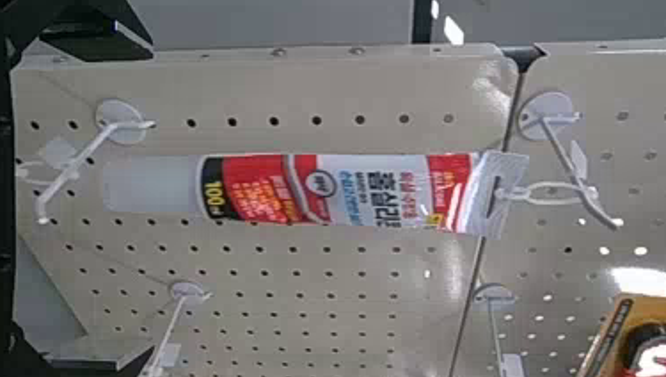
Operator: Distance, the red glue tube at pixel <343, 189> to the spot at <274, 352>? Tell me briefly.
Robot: 301 millimeters
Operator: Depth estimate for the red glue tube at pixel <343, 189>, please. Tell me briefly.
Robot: 182 millimeters from the camera.
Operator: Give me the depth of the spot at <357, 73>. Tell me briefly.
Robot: 243 millimeters.
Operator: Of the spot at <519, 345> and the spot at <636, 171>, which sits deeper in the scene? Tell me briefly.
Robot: The spot at <519, 345>, it's more distant.
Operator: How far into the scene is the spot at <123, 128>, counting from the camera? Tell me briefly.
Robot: I'd say 271 millimeters.
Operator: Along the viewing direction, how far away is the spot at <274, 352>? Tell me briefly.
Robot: Roughly 414 millimeters from the viewpoint.
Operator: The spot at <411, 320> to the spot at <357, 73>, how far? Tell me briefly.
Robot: It comes to 246 millimeters.
